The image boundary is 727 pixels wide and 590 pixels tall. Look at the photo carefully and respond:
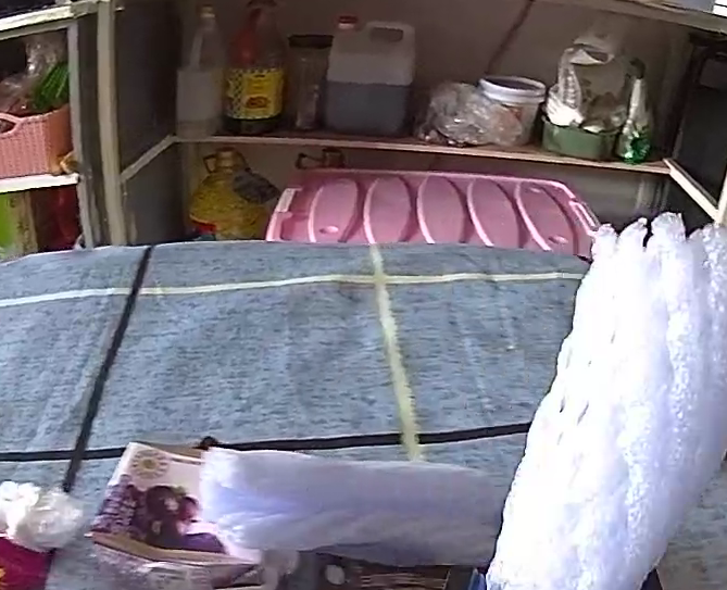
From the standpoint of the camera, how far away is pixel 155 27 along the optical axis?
1.143 metres

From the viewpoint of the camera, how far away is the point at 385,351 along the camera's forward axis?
376 millimetres

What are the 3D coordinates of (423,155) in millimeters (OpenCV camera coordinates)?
(111, -281, 1336)

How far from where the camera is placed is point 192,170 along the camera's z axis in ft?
4.536

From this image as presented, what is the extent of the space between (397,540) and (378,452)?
8.8 cm

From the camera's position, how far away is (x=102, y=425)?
12.60 inches

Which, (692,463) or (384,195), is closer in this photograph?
(692,463)

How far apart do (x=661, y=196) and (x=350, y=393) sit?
116.7cm

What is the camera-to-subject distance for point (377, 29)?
1.165 m

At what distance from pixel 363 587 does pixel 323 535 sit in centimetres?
4.1

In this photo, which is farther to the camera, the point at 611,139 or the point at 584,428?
the point at 611,139

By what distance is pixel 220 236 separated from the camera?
1.335 m

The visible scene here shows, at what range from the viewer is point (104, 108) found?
3.162 ft

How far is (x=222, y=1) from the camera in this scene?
1168 millimetres

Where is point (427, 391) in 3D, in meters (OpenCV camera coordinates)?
(0.033, 0.050, 0.341)

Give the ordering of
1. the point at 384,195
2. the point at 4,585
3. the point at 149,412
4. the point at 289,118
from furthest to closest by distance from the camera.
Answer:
the point at 289,118 → the point at 384,195 → the point at 149,412 → the point at 4,585

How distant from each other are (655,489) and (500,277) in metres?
0.371

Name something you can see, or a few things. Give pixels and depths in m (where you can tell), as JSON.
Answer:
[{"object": "white foam net", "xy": [636, 479]}, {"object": "purple carton", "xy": [163, 523], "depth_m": 0.223}, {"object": "crumpled white wad", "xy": [27, 512], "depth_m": 0.236}]
